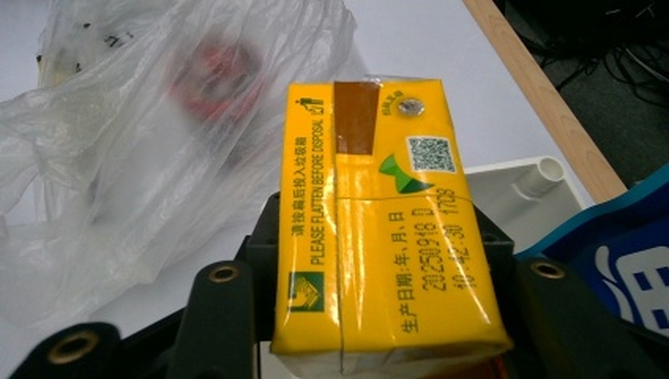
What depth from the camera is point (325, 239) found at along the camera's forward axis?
0.074 m

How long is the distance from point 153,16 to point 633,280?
1.319 feet

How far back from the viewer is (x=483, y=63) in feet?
1.214

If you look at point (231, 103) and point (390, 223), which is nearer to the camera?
point (390, 223)

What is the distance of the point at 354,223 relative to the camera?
0.075 meters

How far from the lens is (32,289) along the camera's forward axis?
0.623 ft

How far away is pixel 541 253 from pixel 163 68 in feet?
0.732

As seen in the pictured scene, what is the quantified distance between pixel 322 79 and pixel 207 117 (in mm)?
79

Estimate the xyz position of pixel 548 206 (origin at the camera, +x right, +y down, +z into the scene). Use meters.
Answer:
(0.144, 0.010, 0.228)

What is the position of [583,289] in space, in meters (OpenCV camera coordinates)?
(0.046, 0.018, 0.063)

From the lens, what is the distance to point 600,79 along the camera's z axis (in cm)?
137.3

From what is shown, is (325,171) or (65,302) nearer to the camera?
(325,171)

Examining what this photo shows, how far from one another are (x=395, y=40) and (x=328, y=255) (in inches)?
13.94

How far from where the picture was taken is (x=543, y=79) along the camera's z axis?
397mm

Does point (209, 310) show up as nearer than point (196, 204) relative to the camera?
Yes

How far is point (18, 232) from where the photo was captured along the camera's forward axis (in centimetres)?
18.2

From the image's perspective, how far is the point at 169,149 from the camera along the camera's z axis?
192 mm
